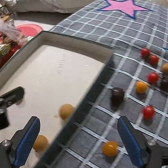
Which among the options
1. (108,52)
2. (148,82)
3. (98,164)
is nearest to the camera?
(98,164)

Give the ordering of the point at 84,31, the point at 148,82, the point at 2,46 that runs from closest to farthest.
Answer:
the point at 148,82, the point at 84,31, the point at 2,46

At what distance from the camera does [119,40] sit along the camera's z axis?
27.4 cm

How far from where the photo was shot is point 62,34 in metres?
0.277

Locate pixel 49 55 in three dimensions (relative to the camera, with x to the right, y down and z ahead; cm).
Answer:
(-8.4, -6.9, 28.4)

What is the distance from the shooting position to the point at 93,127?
0.602 feet

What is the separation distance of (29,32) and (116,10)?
2.117ft

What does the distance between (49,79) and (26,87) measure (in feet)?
0.174

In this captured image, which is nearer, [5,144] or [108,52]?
[5,144]

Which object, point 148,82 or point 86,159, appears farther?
point 148,82

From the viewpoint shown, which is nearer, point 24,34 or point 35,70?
point 35,70

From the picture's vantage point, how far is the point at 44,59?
0.913 ft

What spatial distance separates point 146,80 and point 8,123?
233 millimetres

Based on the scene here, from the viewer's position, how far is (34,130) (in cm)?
9.5

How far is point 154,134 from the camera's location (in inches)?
6.33

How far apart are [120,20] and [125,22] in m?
0.017

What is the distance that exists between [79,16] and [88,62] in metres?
0.228

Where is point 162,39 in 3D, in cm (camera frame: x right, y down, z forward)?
(22.0, -12.3, 27.3)

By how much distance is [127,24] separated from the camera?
0.324 m

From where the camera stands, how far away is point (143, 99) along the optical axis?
197 millimetres

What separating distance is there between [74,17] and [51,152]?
39.4 cm

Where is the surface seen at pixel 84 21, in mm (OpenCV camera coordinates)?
(2, -201, 356)

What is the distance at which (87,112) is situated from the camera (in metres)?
0.199
